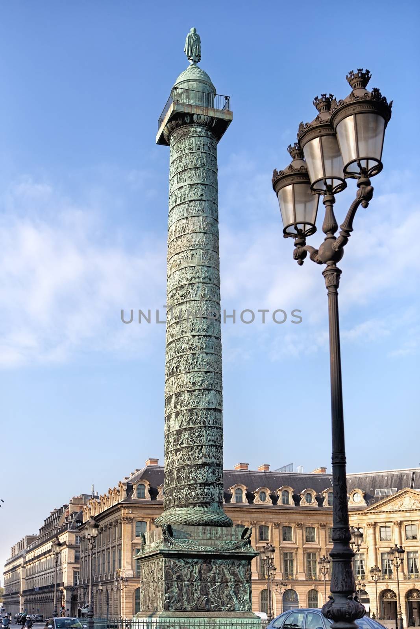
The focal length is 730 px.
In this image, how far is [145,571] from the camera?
683 inches

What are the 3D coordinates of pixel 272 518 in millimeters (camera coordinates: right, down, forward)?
(4453, 14549, 52156)

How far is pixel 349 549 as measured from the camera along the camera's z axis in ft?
18.1

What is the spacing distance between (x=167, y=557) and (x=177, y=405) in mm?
3477

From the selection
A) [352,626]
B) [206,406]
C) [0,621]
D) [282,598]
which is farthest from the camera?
[282,598]

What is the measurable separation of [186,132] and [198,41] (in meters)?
3.91

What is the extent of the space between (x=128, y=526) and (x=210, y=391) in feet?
110

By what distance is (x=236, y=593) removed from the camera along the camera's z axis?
16188 mm

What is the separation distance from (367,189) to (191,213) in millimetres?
12687

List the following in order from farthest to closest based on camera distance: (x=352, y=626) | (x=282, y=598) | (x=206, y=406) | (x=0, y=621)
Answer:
(x=282, y=598), (x=0, y=621), (x=206, y=406), (x=352, y=626)

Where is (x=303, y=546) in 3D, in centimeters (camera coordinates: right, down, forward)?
(661, 1648, 5197)

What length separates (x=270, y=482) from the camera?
54.5m

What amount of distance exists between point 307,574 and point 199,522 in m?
38.0

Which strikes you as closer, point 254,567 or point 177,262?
point 177,262

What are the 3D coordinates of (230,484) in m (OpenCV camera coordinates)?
(1.51, 12.34, 53.00)

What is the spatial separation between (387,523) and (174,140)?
132 feet

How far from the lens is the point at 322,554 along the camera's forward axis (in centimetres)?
5222

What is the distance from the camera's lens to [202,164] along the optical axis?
19266mm

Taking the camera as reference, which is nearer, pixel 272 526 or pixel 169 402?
pixel 169 402

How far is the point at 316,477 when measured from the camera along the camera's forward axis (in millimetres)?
56594

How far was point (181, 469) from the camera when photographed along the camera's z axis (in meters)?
17.0

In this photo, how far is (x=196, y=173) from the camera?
19125mm

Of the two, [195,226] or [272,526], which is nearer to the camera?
[195,226]
